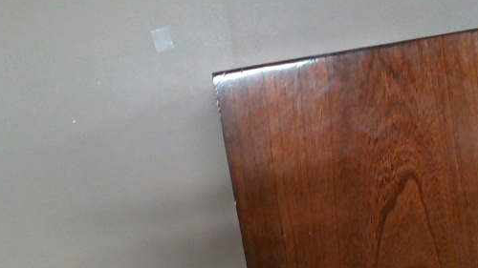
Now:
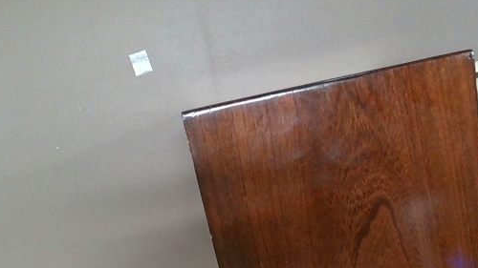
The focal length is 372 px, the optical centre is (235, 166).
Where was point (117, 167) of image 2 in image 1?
[132, 144]
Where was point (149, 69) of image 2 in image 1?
[171, 46]
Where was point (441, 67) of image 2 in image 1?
[475, 39]
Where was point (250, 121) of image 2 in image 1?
[282, 85]
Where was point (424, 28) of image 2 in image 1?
[447, 18]
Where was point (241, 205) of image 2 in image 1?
[267, 171]
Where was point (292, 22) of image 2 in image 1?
[315, 6]
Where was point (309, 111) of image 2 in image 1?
[341, 78]
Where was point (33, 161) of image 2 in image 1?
[49, 134]
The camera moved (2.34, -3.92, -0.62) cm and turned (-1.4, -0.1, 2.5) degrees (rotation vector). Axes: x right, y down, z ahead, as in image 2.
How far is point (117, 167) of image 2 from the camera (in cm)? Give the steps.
In image 1: (132, 144)
Lens distortion: small
Without the rotation = (132, 144) rotated by (1.4, 0.1, -2.5) degrees = (131, 139)
Disparity in y = 139 − 167 = -28 px
Pixels from centre = 139 − 166 = -27 px
Depth = (focal length × move down − pixels from centre × move ahead) ÷ disparity = (372 × (-3.92) − (-27) × (-0.62)) ÷ (-28) = (-1458.24 − 16.74) ÷ (-28) = -1474.98 ÷ (-28) = 52.7 cm
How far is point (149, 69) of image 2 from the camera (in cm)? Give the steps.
In image 1: (171, 46)
Lens distortion: small
Without the rotation = (171, 46) rotated by (1.4, 0.1, -2.5) degrees = (166, 39)
Disparity in y = 39 − 69 = -30 px
Pixels from centre = 39 − 166 = -127 px
Depth = (focal length × move down − pixels from centre × move ahead) ÷ disparity = (372 × (-3.92) − (-127) × (-0.62)) ÷ (-30) = (-1458.24 − 78.74) ÷ (-30) = -1536.98 ÷ (-30) = 51.2 cm
